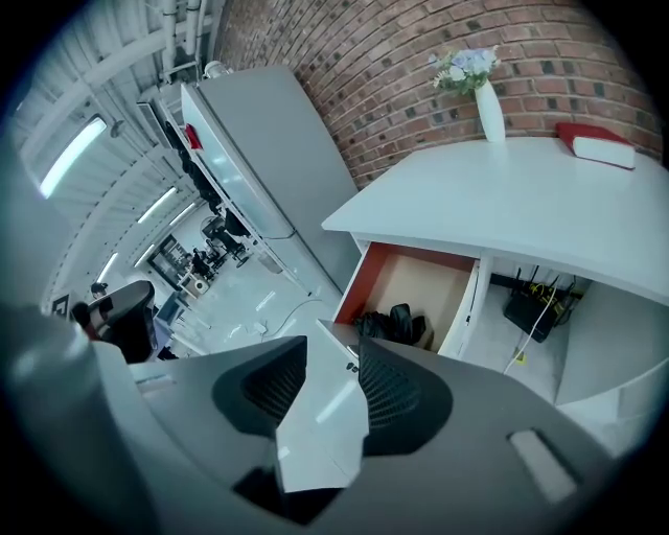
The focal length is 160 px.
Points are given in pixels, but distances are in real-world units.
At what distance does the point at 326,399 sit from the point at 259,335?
913mm

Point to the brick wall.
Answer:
(418, 64)

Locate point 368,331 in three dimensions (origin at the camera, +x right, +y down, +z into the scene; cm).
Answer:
(8.4, 18.0, 37.6)

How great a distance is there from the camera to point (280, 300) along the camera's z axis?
5.212 ft

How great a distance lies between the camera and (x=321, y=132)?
697 mm

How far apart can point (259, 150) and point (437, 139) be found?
28.77 inches

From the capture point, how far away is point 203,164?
2.499 feet

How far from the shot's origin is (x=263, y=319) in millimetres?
1488

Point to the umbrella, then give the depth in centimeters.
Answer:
[397,324], 34.8 centimeters

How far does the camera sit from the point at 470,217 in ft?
0.573

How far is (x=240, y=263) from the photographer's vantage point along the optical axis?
3.647 meters

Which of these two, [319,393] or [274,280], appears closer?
[319,393]

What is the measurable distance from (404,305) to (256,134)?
2.695 feet

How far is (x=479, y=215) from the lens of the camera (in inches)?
6.63

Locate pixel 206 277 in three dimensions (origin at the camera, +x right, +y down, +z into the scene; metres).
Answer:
(-4.026, 0.521, 4.135)

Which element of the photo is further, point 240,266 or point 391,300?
point 240,266

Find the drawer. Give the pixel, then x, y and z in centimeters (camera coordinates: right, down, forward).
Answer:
[418, 287], at (23.1, 7.5, 40.5)

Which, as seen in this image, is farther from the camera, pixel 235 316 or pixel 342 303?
pixel 235 316

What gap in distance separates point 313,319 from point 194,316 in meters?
3.445

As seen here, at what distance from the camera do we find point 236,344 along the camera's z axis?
138.4 centimetres
